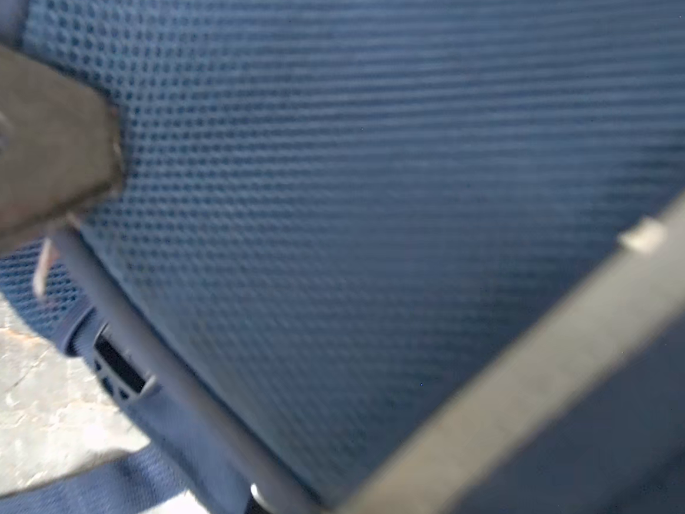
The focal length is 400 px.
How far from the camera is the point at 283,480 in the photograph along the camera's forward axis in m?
0.062

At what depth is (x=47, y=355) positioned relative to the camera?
181 mm

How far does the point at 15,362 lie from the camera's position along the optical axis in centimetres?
18.3

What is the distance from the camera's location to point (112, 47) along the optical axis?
0.203 ft

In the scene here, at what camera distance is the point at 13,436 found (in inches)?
7.02

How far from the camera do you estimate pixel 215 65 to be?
0.216 ft

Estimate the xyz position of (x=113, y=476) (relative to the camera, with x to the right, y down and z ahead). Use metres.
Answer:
(-0.107, 0.096, 0.168)

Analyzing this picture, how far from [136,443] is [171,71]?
16.7 cm

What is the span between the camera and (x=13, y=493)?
0.174m

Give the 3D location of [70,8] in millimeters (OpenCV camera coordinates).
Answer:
(-45, -39, 61)

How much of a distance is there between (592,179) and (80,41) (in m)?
0.086

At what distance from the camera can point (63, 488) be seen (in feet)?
0.560

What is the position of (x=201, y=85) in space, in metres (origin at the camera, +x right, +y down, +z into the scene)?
(-0.024, -0.027, 0.066)

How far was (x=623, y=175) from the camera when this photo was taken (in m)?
0.066
